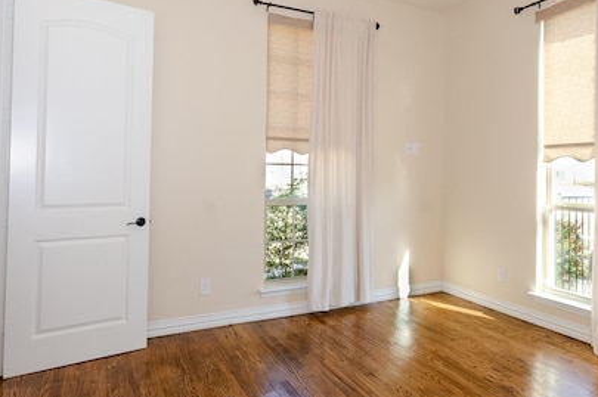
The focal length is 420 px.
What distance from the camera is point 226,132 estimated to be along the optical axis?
11.4 ft

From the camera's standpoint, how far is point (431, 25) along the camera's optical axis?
4293 mm

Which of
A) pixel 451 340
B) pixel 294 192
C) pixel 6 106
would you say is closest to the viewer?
pixel 6 106

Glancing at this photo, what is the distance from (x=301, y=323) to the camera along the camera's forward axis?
11.8 feet

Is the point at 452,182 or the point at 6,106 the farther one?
the point at 452,182

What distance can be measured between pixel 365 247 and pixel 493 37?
7.54ft

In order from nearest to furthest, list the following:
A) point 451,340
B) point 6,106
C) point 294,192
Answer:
point 6,106 → point 451,340 → point 294,192

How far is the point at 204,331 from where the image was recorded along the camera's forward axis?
3.44m

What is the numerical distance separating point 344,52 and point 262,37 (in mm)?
771

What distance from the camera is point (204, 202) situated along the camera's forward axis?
11.3 ft

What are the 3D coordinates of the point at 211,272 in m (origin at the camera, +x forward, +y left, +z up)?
(3.51, 0.70, -0.58)

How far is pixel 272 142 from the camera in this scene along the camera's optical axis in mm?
3635

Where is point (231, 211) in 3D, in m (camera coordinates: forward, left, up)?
(3.54, 0.55, -0.10)

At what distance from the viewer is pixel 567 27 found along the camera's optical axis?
10.3 ft

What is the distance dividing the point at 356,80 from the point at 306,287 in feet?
6.38

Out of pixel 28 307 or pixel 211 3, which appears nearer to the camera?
pixel 28 307

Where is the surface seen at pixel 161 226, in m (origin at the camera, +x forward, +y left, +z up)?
(3.30, 1.04, -0.20)

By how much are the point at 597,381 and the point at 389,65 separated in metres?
3.02

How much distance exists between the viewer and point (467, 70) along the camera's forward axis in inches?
161

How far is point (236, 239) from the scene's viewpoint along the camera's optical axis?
3.59 metres

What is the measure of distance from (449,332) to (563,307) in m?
0.91

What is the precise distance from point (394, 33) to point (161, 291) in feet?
10.5

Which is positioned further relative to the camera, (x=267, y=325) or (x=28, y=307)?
(x=267, y=325)
